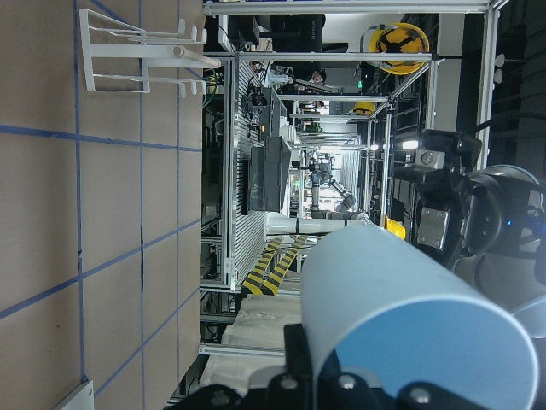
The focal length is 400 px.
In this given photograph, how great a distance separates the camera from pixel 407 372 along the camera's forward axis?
167 millimetres

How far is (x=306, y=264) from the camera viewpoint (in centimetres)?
19.0

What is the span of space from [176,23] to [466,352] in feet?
3.66

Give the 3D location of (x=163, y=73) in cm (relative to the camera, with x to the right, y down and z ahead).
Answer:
(-28.4, -33.6, 100.3)

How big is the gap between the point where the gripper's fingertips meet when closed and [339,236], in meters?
0.06

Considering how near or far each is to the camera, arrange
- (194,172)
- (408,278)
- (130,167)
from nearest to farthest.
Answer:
(408,278)
(130,167)
(194,172)

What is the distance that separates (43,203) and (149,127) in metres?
0.40

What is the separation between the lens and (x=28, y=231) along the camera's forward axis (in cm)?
55.4

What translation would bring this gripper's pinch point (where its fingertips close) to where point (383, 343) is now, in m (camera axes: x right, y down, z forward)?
(0.034, 0.001, 0.010)

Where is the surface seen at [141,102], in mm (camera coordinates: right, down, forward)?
(-299, -231, 882)

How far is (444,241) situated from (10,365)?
1.870 feet

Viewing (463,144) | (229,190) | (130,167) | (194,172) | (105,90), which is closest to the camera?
(463,144)

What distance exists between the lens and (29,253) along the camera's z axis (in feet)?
1.83

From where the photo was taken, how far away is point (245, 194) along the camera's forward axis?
2136 mm

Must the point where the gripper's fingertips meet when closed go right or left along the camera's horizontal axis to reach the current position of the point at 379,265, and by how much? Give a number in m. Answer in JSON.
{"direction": "right", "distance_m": 0.026}

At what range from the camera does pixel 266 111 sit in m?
2.28

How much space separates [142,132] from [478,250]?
2.540 ft

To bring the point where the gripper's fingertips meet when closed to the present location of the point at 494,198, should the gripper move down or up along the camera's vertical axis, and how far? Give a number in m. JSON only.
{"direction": "up", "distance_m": 0.064}

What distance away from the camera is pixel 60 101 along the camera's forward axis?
2.002ft

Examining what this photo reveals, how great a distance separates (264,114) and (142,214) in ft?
4.90

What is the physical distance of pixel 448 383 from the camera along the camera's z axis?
0.16 meters

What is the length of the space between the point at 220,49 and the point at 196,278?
3.719 ft

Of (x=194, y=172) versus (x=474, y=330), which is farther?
(x=194, y=172)

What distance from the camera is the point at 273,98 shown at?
230.5cm

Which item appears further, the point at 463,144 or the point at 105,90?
the point at 105,90

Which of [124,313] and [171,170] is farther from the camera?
[171,170]

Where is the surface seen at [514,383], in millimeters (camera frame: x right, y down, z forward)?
(87, 64, 142)
